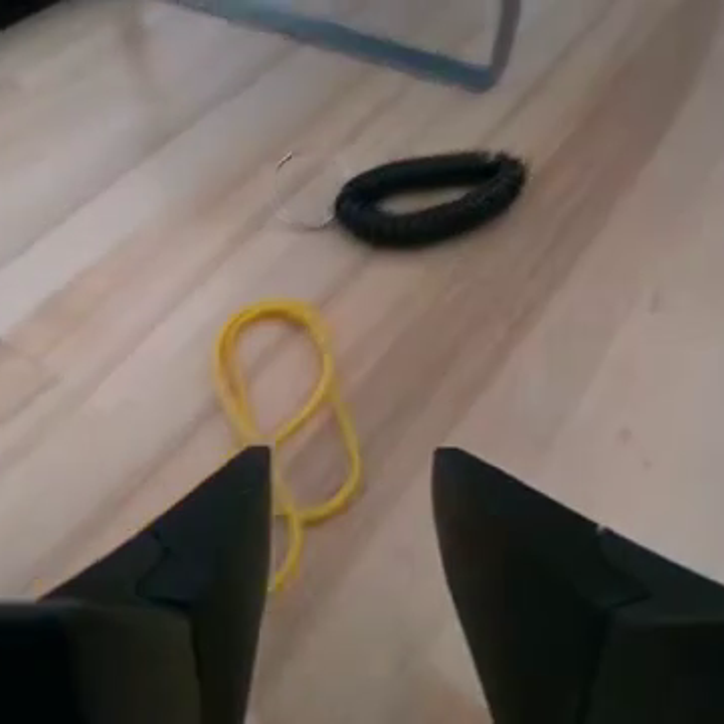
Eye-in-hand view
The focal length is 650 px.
What size is the black coil along its longest edge?
Answer: 6.1 cm
Give the depth of the black coil relative to the camera.
Answer: 20.5 cm
